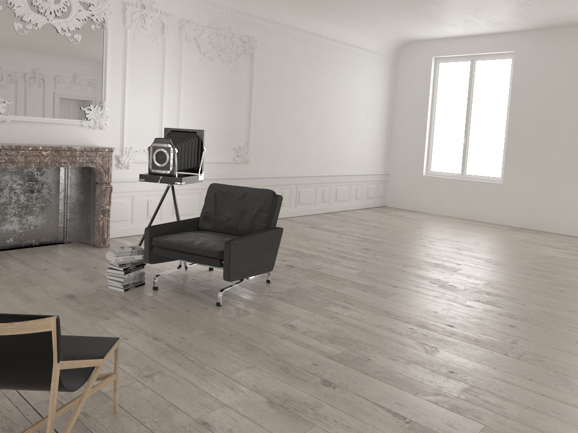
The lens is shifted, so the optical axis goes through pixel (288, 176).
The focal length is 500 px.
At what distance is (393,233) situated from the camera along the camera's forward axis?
8.35m

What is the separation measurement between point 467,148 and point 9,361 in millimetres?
10081

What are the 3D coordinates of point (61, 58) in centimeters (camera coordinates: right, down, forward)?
(-274, -143, 601)

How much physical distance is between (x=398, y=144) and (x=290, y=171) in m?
3.51

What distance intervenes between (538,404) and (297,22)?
736 centimetres

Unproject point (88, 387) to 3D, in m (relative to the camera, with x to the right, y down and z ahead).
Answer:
(-0.90, 0.94, 2.24)

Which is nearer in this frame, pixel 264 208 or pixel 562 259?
pixel 264 208

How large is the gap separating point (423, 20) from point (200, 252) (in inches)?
275

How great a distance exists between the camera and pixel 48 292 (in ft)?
14.5

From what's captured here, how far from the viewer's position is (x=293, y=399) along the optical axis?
2862 millimetres

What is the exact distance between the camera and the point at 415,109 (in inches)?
445

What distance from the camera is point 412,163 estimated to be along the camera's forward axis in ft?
37.3

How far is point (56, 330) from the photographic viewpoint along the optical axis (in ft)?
6.19

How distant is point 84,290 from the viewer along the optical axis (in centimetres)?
455

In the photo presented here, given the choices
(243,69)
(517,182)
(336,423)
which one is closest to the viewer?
(336,423)

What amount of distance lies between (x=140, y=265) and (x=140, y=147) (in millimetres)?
2593

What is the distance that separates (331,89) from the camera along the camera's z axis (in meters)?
9.89

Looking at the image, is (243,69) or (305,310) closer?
(305,310)

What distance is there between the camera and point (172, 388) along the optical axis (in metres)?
2.90

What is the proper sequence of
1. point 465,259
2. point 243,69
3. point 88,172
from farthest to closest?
point 243,69 > point 465,259 > point 88,172

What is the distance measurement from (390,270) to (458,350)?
219cm

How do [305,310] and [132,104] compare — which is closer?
[305,310]

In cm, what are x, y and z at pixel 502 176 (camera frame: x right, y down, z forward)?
(435, 0, 1015)
